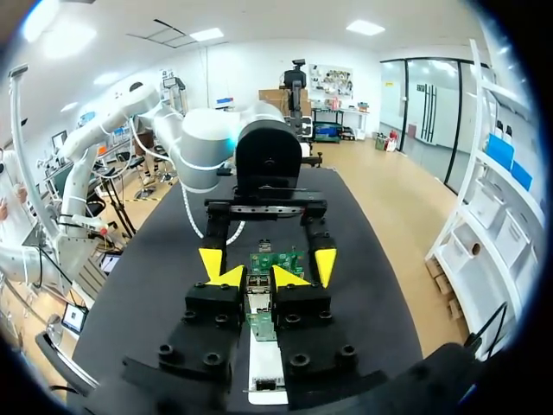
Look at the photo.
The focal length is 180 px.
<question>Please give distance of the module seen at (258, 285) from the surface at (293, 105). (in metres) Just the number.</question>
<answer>2.37</answer>
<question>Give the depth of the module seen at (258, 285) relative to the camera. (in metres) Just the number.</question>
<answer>0.13</answer>
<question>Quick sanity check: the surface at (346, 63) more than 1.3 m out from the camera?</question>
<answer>yep</answer>
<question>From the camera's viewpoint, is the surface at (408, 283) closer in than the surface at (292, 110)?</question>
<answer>yep</answer>
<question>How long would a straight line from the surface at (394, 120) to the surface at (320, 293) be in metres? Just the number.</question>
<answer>4.71</answer>
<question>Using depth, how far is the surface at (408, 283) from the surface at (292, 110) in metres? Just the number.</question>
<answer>2.27</answer>
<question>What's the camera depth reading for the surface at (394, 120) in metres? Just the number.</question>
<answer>3.16</answer>
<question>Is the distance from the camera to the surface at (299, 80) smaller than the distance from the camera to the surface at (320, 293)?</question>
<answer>nope</answer>
